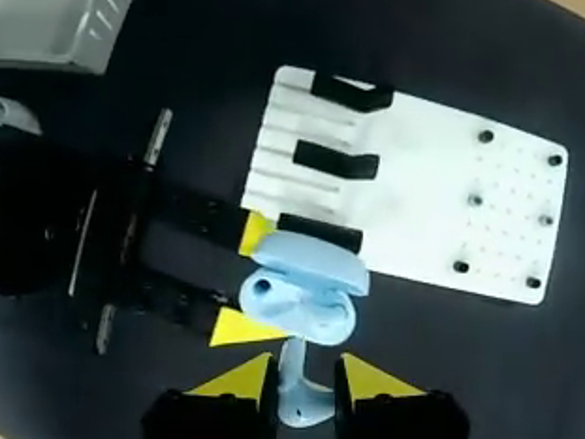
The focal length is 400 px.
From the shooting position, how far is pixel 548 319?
0.329 meters

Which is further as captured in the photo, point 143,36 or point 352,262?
point 143,36

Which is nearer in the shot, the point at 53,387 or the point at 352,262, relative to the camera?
the point at 352,262

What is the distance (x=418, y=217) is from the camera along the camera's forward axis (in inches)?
13.13

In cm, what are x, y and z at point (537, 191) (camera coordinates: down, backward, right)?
(-2.7, -32.8, 23.2)

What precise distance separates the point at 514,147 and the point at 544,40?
0.139 meters

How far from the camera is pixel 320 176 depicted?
33.8 cm

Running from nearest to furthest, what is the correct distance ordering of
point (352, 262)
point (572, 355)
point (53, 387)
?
1. point (352, 262)
2. point (572, 355)
3. point (53, 387)

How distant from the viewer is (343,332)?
161 mm

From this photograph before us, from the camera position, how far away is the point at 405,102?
33.6 centimetres

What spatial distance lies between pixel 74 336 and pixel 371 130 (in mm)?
353

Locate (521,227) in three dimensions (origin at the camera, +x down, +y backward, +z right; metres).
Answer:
(0.007, -0.328, 0.213)

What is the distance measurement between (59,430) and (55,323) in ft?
0.444

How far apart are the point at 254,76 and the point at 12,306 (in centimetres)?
35.9

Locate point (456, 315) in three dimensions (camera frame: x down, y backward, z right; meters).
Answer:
(0.088, -0.335, 0.148)

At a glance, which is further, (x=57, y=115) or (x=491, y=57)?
(x=57, y=115)

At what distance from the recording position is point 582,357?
0.326m

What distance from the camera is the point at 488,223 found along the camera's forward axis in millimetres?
330

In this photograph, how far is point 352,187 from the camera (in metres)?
0.337

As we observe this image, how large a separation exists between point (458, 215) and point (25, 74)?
0.487 meters

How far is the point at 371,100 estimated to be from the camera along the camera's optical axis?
0.313m

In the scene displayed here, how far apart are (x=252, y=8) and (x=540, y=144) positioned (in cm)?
31.2

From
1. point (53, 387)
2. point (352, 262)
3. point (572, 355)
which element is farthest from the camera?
point (53, 387)
